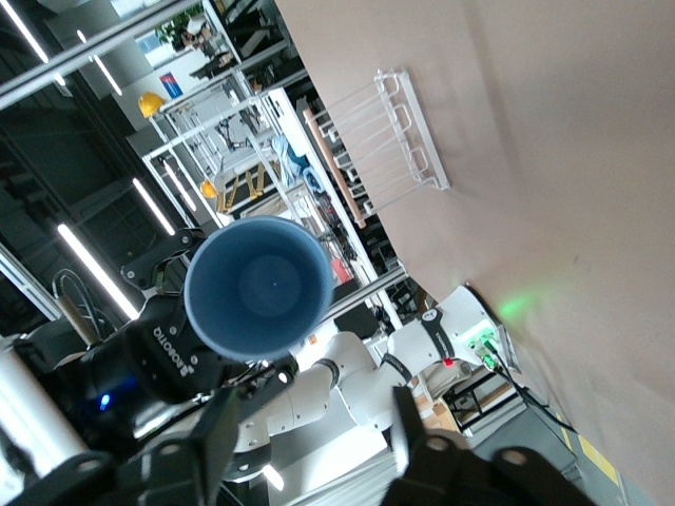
Could you estimate how much farther the spot at column 561, row 192 is from the camera than the spot at column 18, row 343?
[A] 10.6 centimetres
[B] 23.1 centimetres

B

Need depth of the spot at column 488, row 364 from the camera.
[A] 95.4 centimetres
[B] 51.7 centimetres
[C] 176.1 centimetres
[D] 28.0 centimetres

A

I'd like to know the distance between the spot at column 624, row 377 and the spot at column 285, row 371.
[A] 96.1 centimetres
[B] 54.0 centimetres

B

For this image, determine the depth of the spot at column 653, row 291.
[A] 24.7 centimetres
[B] 43.3 centimetres

B

Which has more distance from the camera: the spot at column 285, row 371 or the spot at column 624, row 377?
[A] the spot at column 624, row 377
[B] the spot at column 285, row 371

A

What's the camera depth reading for the spot at column 556, row 257?
[A] 24.3 centimetres
[B] 37.5 centimetres
[C] 89.2 centimetres
[D] 57.9 centimetres

D

how far is the spot at column 561, row 192 from the spot at column 488, row 364 in real life
[A] 86.1 centimetres
[B] 57.5 centimetres

B

